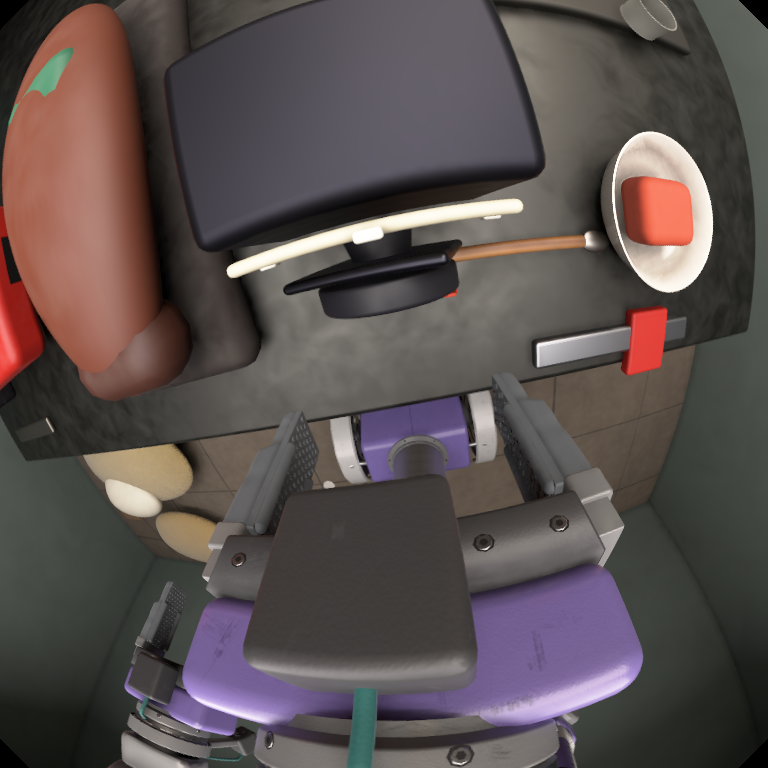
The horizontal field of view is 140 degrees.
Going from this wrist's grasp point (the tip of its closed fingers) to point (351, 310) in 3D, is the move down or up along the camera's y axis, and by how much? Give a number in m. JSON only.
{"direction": "up", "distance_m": 0.062}

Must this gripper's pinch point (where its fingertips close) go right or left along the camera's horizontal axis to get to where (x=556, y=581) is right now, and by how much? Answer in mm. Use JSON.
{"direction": "right", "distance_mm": 25}

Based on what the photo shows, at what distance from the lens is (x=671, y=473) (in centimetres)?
142.5

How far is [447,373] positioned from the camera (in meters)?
0.403

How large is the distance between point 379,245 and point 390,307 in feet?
0.152

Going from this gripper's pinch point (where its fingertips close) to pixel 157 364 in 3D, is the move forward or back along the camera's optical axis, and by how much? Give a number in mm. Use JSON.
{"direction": "forward", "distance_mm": 91}

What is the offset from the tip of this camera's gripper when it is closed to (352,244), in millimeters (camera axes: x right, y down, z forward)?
(-29, -110, 40)

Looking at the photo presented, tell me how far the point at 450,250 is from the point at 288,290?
0.344 ft

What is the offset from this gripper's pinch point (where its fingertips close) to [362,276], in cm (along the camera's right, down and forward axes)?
(-2.0, -7.8, 1.7)

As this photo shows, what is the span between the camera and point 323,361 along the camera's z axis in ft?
1.311

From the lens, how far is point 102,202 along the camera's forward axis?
0.152 meters

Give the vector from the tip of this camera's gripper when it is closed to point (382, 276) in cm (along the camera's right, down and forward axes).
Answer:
(-0.9, -8.2, 2.8)

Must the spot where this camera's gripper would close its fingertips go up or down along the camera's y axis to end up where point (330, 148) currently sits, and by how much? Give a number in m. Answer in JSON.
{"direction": "up", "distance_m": 0.149}

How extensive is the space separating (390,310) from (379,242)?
0.049 metres

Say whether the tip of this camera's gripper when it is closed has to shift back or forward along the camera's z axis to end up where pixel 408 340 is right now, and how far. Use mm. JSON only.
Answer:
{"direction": "forward", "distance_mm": 227}

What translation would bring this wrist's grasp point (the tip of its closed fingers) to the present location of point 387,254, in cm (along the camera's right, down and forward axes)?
(-0.6, -10.2, 4.0)

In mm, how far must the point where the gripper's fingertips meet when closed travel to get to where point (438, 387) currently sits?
264

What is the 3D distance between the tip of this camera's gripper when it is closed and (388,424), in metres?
0.869

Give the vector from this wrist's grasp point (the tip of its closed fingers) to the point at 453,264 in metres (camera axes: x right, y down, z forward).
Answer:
(0.039, -0.097, 0.041)

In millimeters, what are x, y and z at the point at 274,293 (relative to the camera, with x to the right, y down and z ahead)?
(-134, -111, 359)
